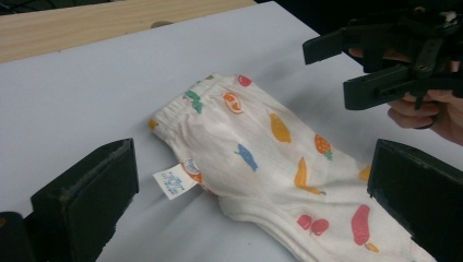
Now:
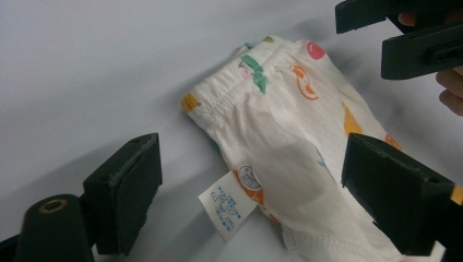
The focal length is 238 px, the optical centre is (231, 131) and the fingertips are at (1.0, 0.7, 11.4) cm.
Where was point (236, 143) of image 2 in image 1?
[183, 146]
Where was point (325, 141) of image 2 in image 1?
[254, 141]
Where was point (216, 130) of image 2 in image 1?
[170, 139]
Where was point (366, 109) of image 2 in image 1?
[295, 118]
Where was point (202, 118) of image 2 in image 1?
[161, 133]
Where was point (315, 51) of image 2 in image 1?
[243, 81]
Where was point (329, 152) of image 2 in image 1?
[258, 149]
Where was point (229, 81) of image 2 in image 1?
[176, 108]
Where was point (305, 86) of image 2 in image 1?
[231, 106]
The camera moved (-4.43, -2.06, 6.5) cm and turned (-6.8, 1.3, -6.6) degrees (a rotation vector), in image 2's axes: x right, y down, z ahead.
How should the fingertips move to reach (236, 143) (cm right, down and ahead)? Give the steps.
Match in image 1: (183, 146)
Lens distortion: small
Corrected for the turn = (183, 146) rotated by (6.8, -1.3, 6.6) degrees = (178, 112)
Parallax in x = 178 - 236 = -58 px
Pixels from centre = 178 - 231 = -53 px
Depth = (focal length * move right - pixels from centre * move ahead) / parallax = (238 * (-4.43) - (-53) * 6.5) / (-58) = (-1054.34 - (-344.5)) / (-58) = -709.84 / (-58) = 12.2 cm
Right of the camera = (x - centre x) * depth / focal length = (236 - 231) * 12.2 / 238 = 0.3 cm
Down from the camera = (y - centre y) * depth / focal length = (143 - 131) * 12.2 / 238 = 0.6 cm
From the fingertips = (right, down, depth) - fingertips = (0.3, 0.6, 12.2) - (1.0, 0.7, 11.4) = (-0.7, -0.1, 0.8) cm
Is that point where the fingertips would close? maybe
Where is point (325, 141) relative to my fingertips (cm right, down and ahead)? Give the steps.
Match in image 1: (254, 141)
Lens distortion: small
Corrected for the turn = (254, 141) rotated by (6.8, -1.3, 6.6) degrees = (249, 115)
Parallax in x = 249 - 325 = -76 px
Pixels from centre = 249 - 231 = 18 px
Depth = (focal length * move right - pixels from centre * move ahead) / parallax = (238 * (-4.43) - 18 * 6.5) / (-76) = (-1054.34 - 117) / (-76) = -1171.34 / (-76) = 15.4 cm
Right of the camera = (x - centre x) * depth / focal length = (325 - 231) * 15.4 / 238 = 6.1 cm
Down from the camera = (y - centre y) * depth / focal length = (141 - 131) * 15.4 / 238 = 0.6 cm
From the fingertips = (right, down, depth) - fingertips = (6.1, 0.6, 15.4) - (1.0, 0.7, 11.4) = (5.1, -0.1, 4.0) cm
Is that point where the fingertips would close? no
